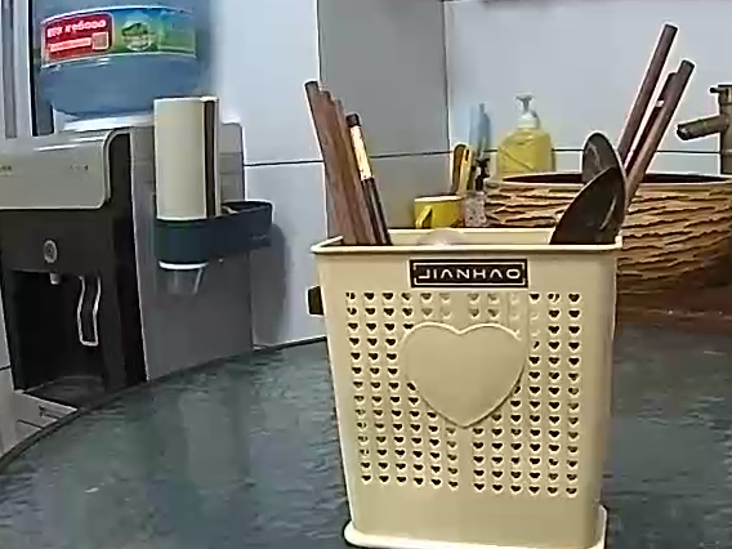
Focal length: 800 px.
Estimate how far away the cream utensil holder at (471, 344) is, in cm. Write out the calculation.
True span ≈ 13.2 cm
Opposite edges: (333, 383), (608, 399)
Apparent span = sqrt((608 - 333)^2 + (399 - 383)^2) = 275 px
Depth = focal length * true span / apparent span = 800 * 13.2 / 275 = 38.4 cm
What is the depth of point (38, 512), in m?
0.457
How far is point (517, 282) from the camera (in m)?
0.350
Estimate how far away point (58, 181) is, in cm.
105.3
